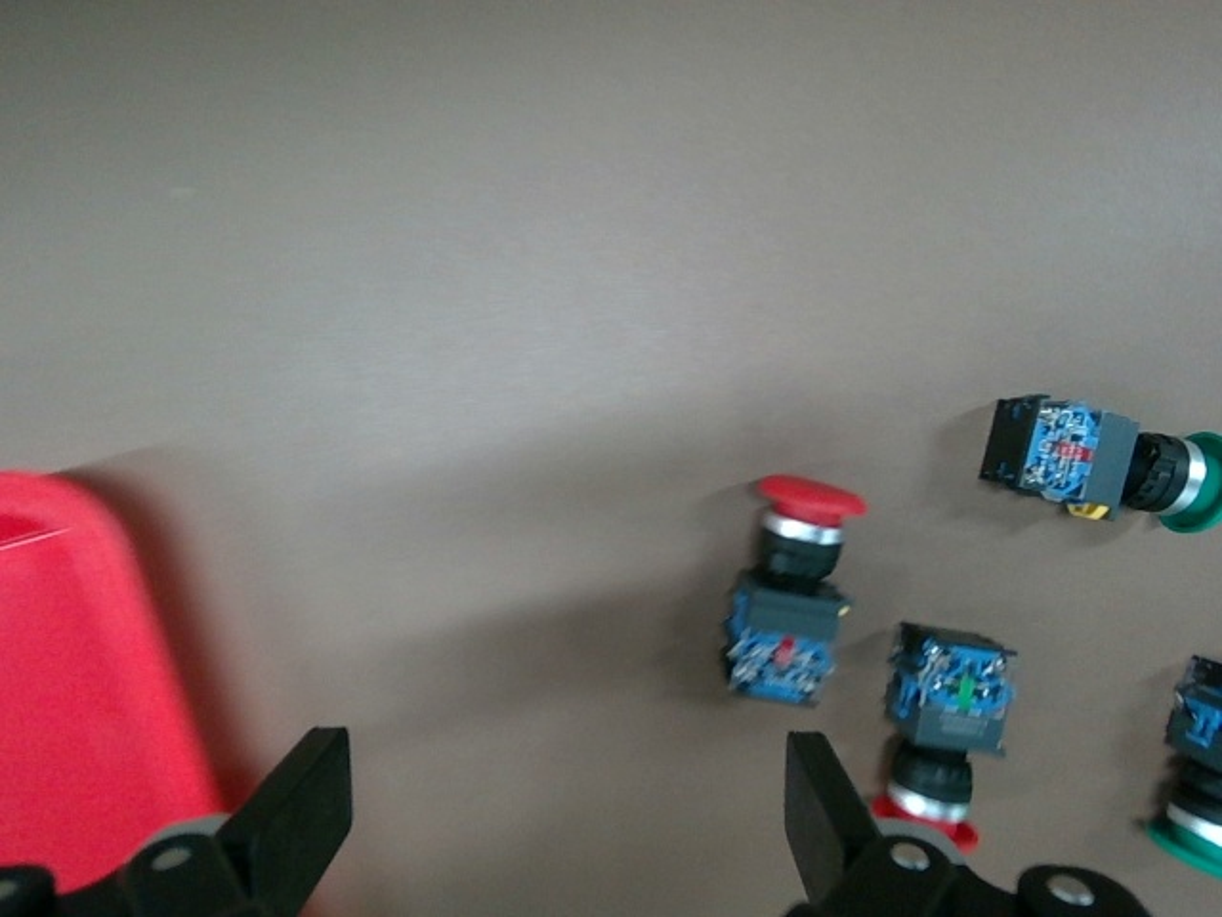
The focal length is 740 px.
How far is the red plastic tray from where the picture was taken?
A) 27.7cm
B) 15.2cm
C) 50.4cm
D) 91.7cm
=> A) 27.7cm
